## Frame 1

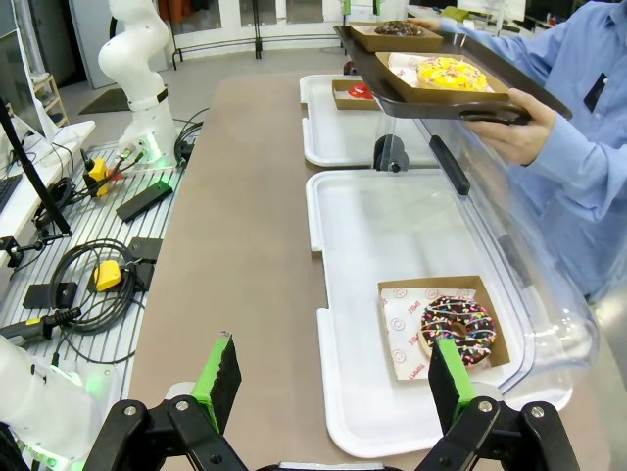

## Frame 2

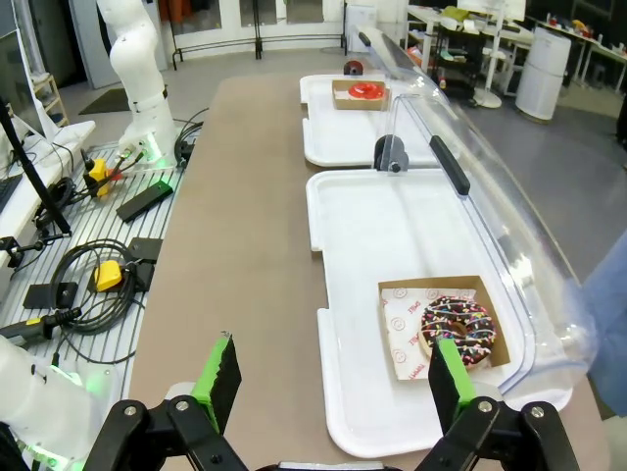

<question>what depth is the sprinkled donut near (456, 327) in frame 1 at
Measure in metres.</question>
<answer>0.384 m.</answer>
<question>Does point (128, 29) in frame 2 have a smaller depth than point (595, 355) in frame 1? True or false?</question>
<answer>False.</answer>
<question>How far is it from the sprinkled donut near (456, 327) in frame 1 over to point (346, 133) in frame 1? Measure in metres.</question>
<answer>0.494 m.</answer>
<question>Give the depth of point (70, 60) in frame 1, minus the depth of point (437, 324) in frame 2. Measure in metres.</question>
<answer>3.182 m.</answer>
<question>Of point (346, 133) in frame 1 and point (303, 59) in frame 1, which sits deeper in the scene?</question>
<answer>Point (303, 59) in frame 1.</answer>
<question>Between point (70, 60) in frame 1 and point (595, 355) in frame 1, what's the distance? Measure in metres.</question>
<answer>5.513 m.</answer>
